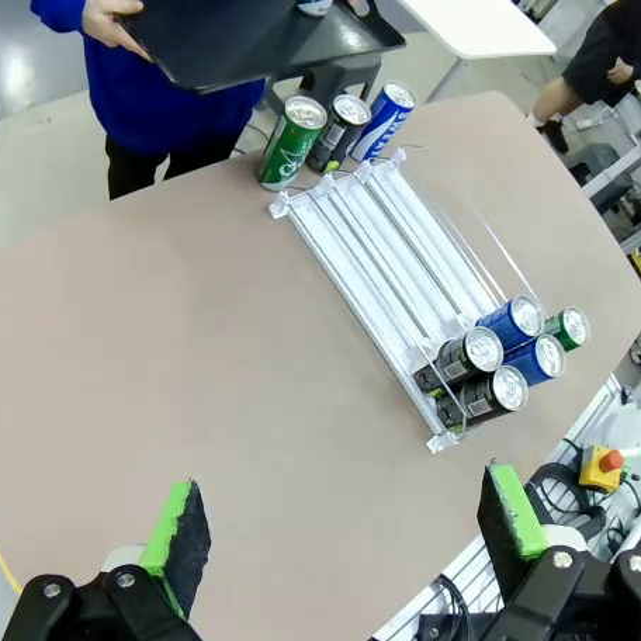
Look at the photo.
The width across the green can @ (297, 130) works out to 0.05 m.
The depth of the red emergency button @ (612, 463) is 0.79 m.
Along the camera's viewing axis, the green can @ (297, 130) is 0.56 m out.
